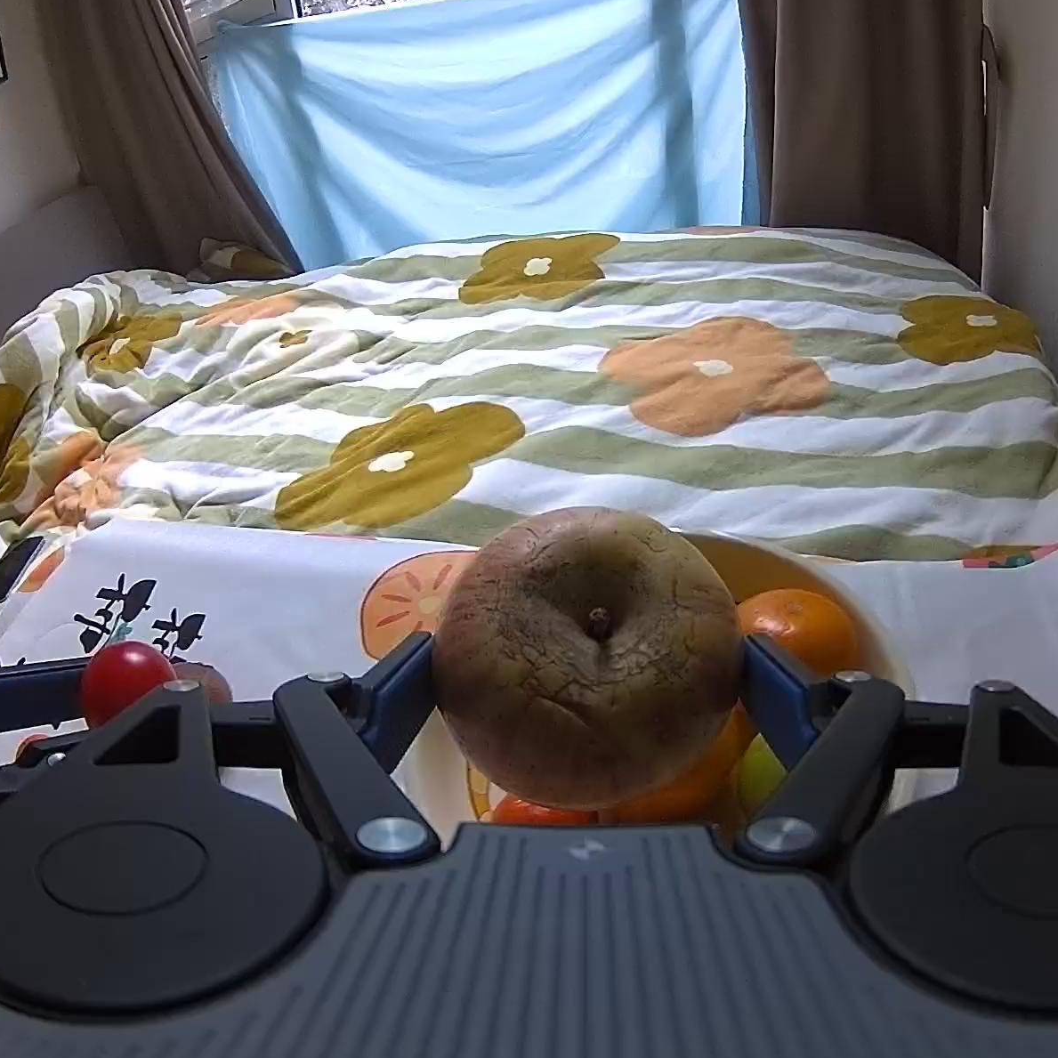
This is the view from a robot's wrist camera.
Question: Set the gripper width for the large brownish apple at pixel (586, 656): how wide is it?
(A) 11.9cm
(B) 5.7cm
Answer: B

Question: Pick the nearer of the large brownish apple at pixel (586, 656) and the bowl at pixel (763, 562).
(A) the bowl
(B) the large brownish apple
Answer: B

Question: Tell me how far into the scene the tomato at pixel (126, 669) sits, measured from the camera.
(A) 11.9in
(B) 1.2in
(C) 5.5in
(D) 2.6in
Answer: C

